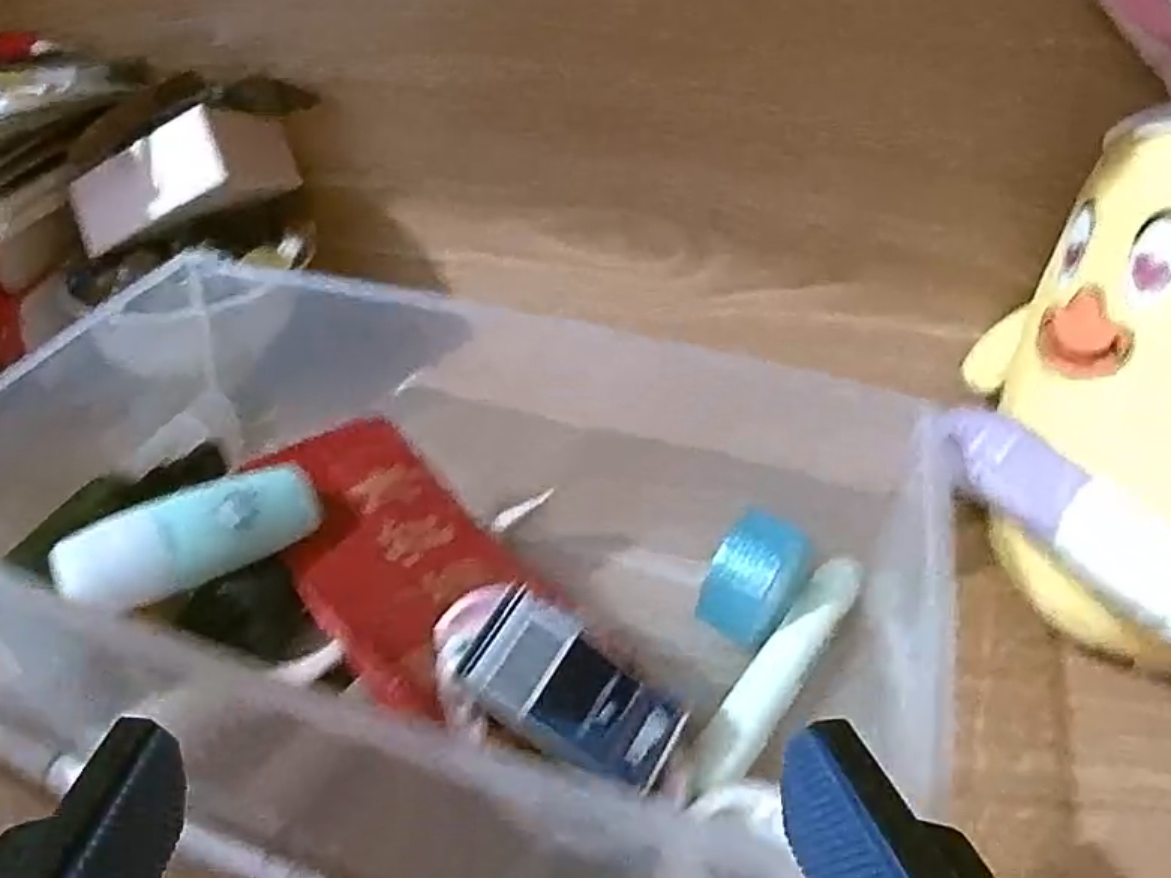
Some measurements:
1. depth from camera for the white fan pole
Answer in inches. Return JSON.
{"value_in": null}
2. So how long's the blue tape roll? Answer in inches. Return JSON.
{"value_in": 1.5}
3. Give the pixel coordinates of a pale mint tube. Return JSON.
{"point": [188, 534]}
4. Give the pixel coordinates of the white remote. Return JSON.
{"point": null}
